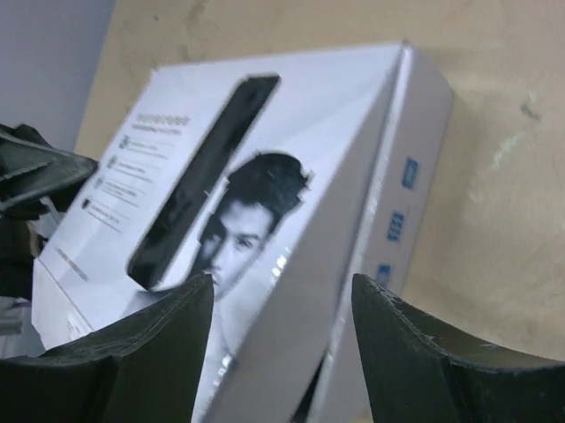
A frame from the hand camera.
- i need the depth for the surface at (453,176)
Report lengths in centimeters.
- 22.4 centimetres
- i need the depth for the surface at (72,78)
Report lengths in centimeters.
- 67.2 centimetres
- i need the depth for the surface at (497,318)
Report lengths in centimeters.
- 19.8 centimetres
